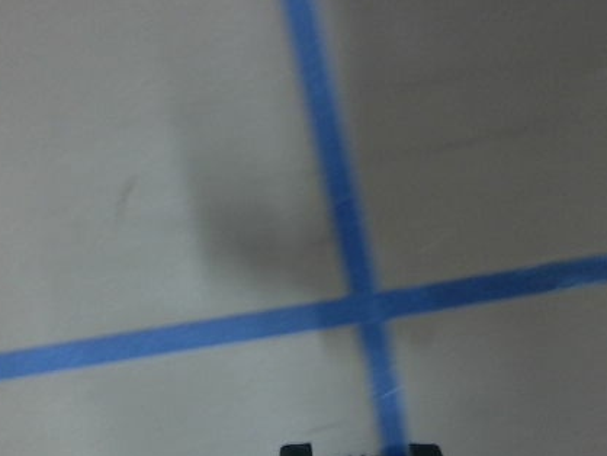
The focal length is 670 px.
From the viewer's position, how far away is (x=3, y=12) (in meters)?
0.223

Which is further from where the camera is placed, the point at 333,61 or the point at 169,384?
the point at 169,384

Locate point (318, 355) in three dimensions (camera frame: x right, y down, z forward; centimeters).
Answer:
(0.5, 4.5, 23.9)

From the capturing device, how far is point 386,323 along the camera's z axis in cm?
23.5

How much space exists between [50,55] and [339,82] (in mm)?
96

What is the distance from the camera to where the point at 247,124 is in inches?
8.89

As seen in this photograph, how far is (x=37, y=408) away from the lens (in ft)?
0.810

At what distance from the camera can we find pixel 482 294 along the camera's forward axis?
0.761 ft

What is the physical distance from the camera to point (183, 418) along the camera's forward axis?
0.804 feet

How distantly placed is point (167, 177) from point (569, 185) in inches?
5.32

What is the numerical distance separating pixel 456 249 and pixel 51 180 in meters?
0.141

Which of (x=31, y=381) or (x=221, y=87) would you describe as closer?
(x=221, y=87)

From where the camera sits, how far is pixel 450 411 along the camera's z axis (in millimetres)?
240

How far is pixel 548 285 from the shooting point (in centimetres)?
23.0

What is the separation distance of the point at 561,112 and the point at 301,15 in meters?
0.090

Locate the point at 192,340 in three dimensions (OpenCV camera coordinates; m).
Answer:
(-0.040, 0.040, 0.240)

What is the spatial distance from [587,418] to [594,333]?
32 mm

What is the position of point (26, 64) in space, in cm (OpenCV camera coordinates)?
(-9.2, -5.4, 22.6)

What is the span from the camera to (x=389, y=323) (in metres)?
0.235

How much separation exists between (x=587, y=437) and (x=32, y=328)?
20.3 centimetres
